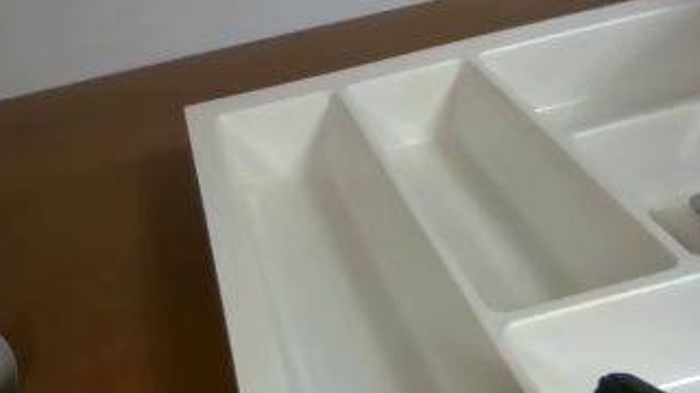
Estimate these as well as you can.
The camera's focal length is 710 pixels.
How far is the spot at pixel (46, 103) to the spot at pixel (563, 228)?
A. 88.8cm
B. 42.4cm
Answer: B
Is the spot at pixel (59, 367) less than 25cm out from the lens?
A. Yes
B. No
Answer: B
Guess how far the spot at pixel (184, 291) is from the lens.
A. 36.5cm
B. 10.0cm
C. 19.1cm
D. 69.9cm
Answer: A
